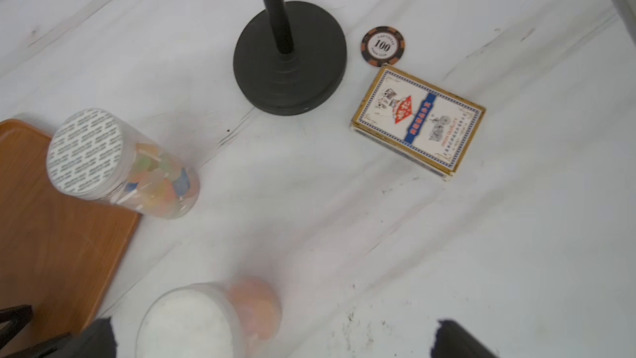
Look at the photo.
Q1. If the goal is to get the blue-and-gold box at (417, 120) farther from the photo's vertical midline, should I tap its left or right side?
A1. left

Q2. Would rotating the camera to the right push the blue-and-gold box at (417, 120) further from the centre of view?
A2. no

